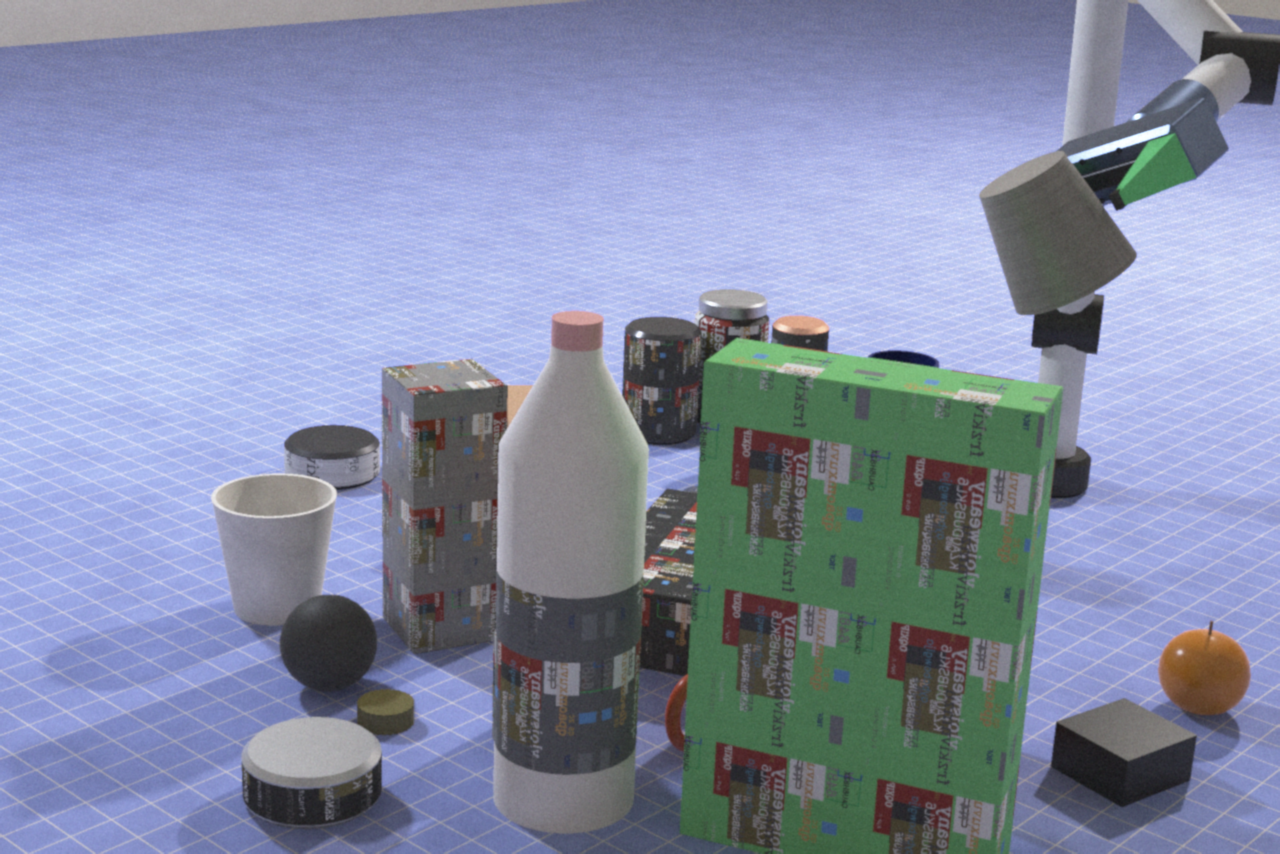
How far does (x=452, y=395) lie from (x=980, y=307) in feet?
3.891

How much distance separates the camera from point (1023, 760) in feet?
4.114

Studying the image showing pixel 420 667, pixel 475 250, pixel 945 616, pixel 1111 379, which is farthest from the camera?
pixel 475 250

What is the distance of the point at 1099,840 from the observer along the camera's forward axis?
1161 millimetres

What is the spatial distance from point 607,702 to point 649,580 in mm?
244

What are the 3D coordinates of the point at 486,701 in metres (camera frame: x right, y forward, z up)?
(-0.106, 1.304, -0.189)

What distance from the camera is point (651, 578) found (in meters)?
1.365

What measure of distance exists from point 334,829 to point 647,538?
38.7cm

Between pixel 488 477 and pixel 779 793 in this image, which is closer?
pixel 779 793

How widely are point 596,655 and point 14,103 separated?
271.1 centimetres

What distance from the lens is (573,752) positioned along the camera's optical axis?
112.7 centimetres

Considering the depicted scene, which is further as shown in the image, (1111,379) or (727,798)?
(1111,379)

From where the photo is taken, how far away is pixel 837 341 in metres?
2.188

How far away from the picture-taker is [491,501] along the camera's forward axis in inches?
53.43

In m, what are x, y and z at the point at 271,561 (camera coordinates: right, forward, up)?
(-0.269, 1.380, -0.098)

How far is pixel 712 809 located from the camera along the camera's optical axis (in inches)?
44.67

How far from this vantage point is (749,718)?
110.7cm
